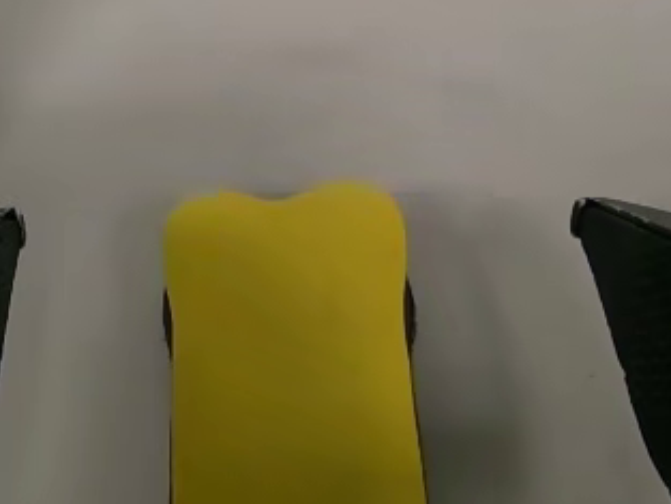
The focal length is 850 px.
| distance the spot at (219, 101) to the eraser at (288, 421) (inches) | 2 |
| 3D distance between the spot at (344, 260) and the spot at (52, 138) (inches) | 2 |
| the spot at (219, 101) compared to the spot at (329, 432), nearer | spot at (329, 432) |
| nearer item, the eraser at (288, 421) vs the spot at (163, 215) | eraser at (288, 421) |
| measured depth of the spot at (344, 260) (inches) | 4 |
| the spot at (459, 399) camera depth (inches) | 5 |
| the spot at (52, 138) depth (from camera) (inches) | 5 |
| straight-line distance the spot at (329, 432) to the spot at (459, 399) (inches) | 1 |
